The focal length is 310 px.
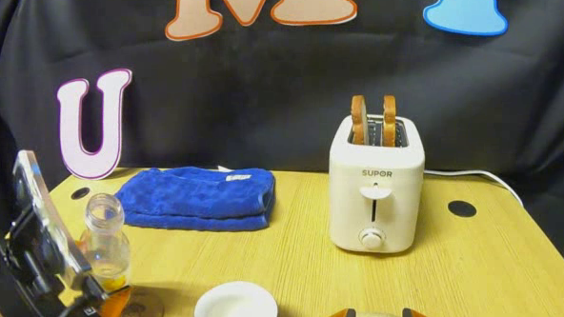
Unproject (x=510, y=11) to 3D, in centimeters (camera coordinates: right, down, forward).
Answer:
(37.6, -32.6, 38.2)

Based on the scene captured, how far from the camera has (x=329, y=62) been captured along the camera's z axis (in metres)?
0.549

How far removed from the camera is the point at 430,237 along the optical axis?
0.417 m

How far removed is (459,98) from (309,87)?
289 millimetres

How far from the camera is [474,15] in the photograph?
1.358 ft

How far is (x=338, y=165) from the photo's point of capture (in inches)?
14.49

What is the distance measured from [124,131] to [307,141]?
1.569 feet

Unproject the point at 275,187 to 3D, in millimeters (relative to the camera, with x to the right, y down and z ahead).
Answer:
(-14, 65, 626)

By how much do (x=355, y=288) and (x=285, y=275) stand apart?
0.320 ft

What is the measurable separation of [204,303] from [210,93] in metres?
0.481

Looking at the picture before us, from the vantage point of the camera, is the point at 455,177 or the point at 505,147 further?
the point at 455,177

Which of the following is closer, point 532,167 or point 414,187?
point 414,187

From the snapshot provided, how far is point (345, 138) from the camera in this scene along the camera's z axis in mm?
420

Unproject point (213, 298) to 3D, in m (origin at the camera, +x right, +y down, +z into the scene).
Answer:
(-0.084, 0.164, 0.295)

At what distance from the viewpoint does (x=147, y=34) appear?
22.99 inches

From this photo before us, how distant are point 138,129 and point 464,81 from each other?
737mm

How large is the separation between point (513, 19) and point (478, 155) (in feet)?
1.068

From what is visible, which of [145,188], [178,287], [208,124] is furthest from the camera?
[208,124]

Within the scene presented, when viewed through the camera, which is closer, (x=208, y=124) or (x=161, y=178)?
(x=161, y=178)

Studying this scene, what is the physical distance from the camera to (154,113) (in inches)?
27.00

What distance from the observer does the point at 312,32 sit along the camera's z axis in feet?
1.734

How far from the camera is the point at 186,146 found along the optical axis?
28.12 inches

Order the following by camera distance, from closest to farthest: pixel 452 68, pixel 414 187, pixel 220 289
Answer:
1. pixel 220 289
2. pixel 414 187
3. pixel 452 68
